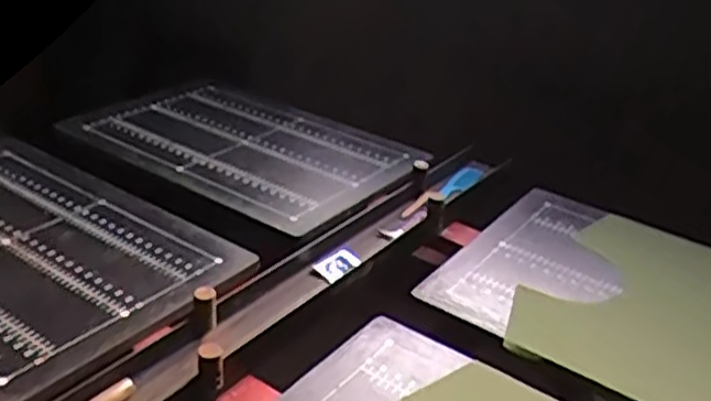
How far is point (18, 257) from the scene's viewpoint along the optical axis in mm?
979

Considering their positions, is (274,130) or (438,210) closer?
(438,210)

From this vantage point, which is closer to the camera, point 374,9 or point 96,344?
point 96,344

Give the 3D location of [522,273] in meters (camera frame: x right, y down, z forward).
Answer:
(0.230, 0.101, 1.046)

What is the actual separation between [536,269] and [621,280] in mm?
111

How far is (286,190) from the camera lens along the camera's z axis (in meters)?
1.182

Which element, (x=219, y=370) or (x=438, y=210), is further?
(x=438, y=210)

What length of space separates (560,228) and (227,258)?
49.8 cm

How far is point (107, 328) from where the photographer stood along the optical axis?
87.5 centimetres

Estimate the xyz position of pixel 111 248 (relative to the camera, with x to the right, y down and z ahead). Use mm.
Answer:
(-326, 64, 1014)

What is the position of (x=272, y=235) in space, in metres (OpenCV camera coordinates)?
(-0.117, 0.049, 1.068)

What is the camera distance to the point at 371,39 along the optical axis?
1.441 metres

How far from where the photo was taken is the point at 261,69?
1.725m

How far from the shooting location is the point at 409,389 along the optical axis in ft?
2.702

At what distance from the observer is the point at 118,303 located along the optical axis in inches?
35.88

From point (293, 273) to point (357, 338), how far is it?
13.4cm

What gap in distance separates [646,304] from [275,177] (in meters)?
0.588

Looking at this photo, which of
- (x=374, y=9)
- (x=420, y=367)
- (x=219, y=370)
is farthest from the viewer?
(x=374, y=9)

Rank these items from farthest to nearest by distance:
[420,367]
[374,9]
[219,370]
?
1. [374,9]
2. [420,367]
3. [219,370]

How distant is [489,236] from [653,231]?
9.41 inches

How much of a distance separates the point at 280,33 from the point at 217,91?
0.220 meters

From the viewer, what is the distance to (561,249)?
43.13 inches

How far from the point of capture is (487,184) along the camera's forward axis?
4.371 feet
